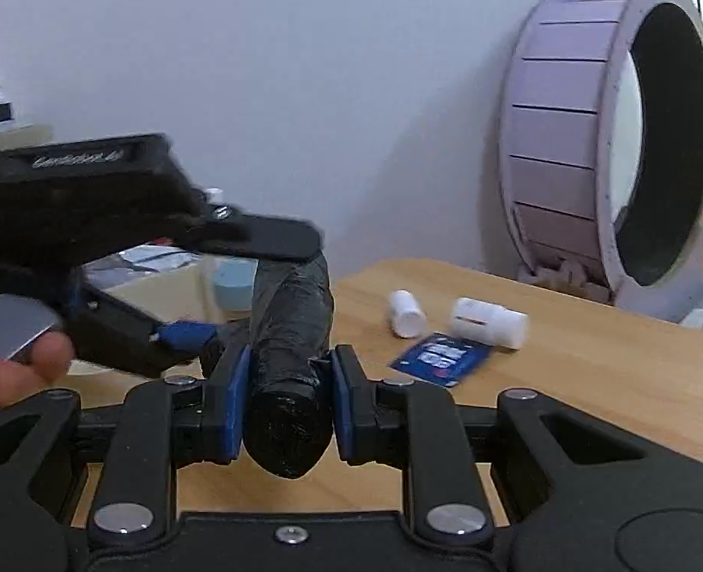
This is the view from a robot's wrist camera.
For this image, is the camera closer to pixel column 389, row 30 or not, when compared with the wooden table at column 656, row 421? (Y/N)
N

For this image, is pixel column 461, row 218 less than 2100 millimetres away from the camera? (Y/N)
Y

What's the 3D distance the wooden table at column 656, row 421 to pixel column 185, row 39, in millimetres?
909 millimetres

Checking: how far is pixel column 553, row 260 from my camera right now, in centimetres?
133.2 centimetres

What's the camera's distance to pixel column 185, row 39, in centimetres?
89.3 centimetres

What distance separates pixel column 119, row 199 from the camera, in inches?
7.2 inches

